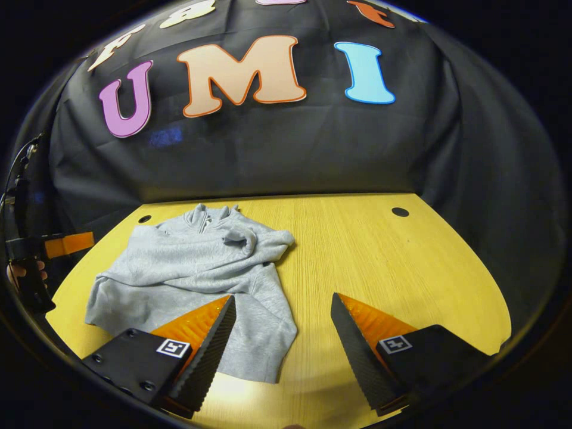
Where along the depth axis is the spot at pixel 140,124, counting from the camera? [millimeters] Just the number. 431
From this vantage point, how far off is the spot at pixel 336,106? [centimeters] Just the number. 47.5
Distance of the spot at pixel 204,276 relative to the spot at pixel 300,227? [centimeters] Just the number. 25.9
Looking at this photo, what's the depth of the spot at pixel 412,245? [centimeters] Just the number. 35.2
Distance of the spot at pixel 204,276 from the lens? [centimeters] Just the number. 28.1
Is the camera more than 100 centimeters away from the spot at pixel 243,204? no
